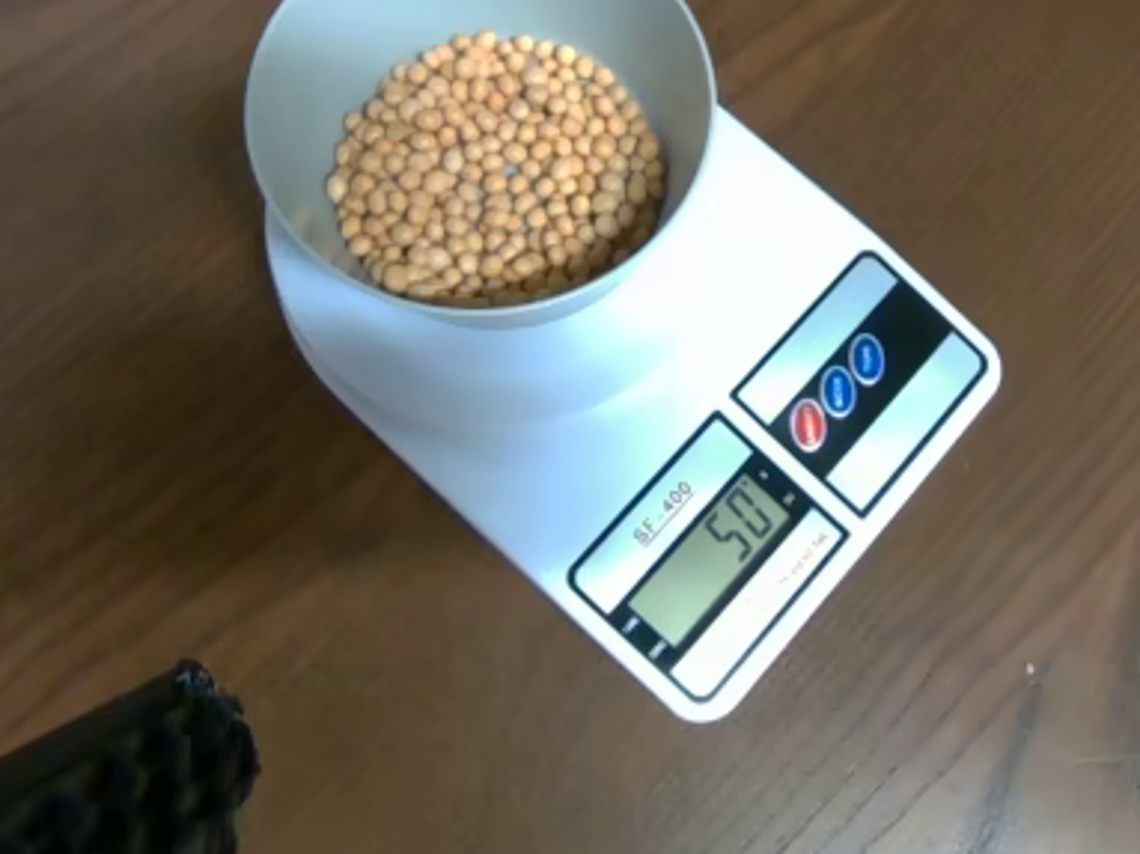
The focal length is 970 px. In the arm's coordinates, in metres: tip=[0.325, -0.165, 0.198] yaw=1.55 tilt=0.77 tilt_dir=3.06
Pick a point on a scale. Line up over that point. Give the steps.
Scale: at (683, 429)
Where the gripper would land: (650, 709)
Gap right in the picture ≈ 0.007 m
Gap up in the picture ≈ 0.080 m
Picture right, in the arm's axes = (cos(yaw), sin(yaw)) = (cos(1.55), sin(1.55)) = (0.021, 1.000)
Picture up, in the arm's axes = (-sin(yaw), cos(yaw)) = (-1.000, 0.021)
Move = gap right × picture right + gap up × picture up = 0.007 × (0.021, 1.000) + 0.080 × (-1.000, 0.021) = (-0.080, 0.009) m
New position = tip + move = (0.325, -0.165) + (-0.080, 0.009) = (0.245, -0.156) m
Distance to move = √((-0.080)² + 0.009²) = 0.081 m
Lined up before moving (within 0.02 m)? 0.081 ≥ 0.02, so no
